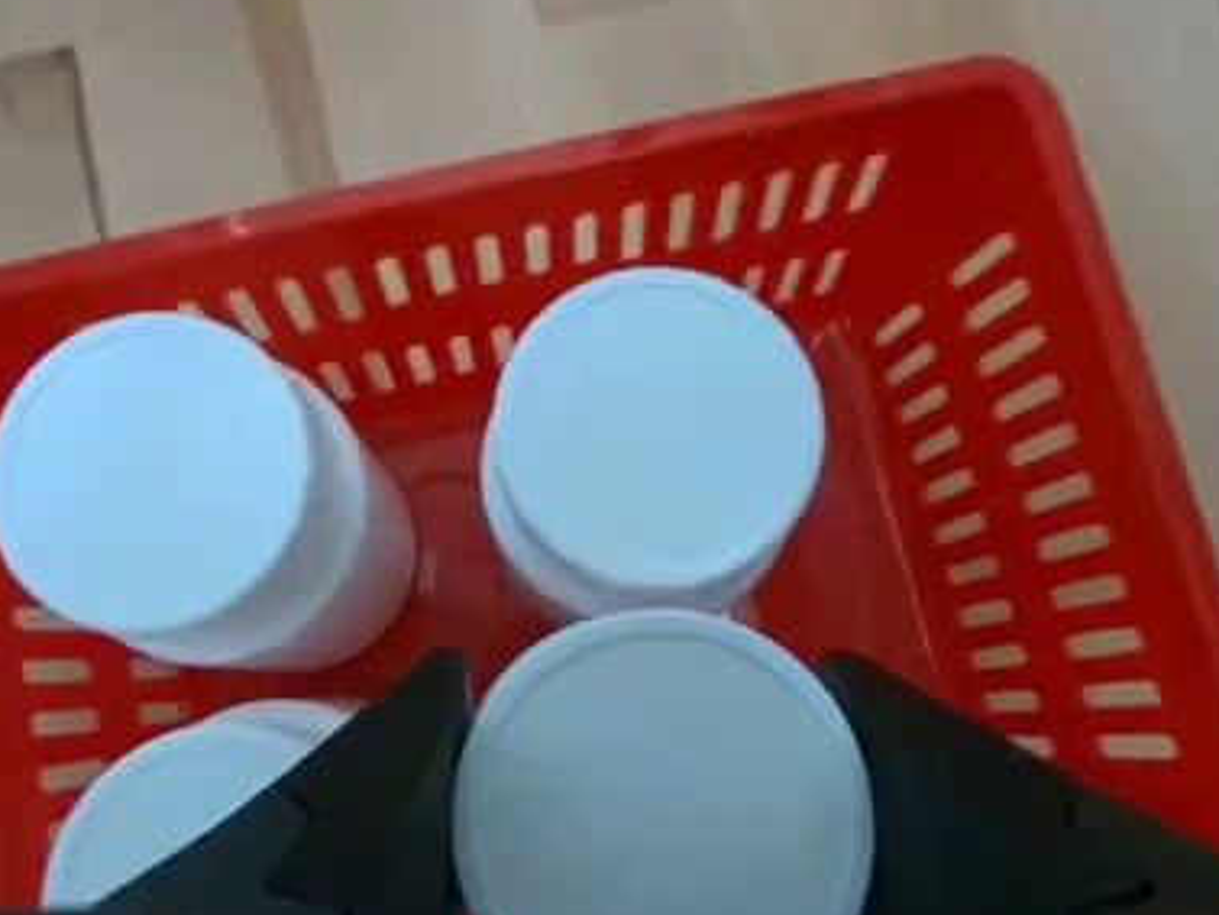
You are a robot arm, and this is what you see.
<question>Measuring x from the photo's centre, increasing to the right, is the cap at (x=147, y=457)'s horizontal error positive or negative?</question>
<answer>Negative.</answer>
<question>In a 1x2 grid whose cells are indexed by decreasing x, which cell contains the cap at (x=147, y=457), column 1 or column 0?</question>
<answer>Column 1.</answer>
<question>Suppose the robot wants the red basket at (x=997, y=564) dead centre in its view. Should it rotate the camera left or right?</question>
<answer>Right.</answer>
